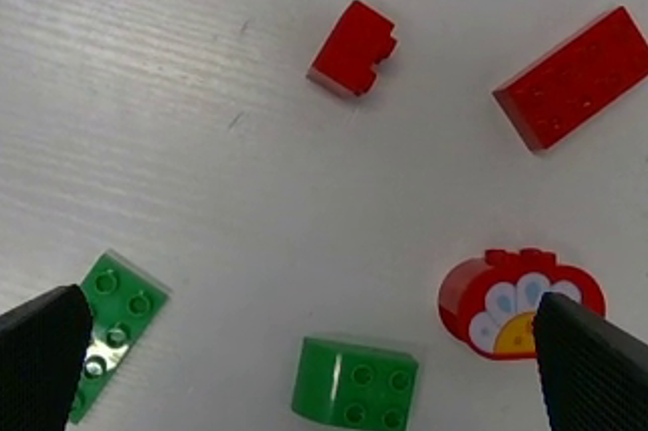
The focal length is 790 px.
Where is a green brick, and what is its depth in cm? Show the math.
Position in the image: (357, 387)
Endpoints: (298, 378), (413, 396)
Size in the image = sqrt((413 - 298)^2 + (396 - 378)^2) = 116 px
Actual size ≈ 4.9 cm
Depth = focal length * actual size / size in the image = 790 * 4.9 / 116 = 33.4 cm
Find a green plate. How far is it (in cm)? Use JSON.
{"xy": [111, 327], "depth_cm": 32.2}
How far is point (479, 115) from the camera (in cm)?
34.4
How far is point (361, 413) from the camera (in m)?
0.324
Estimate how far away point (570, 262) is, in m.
0.353
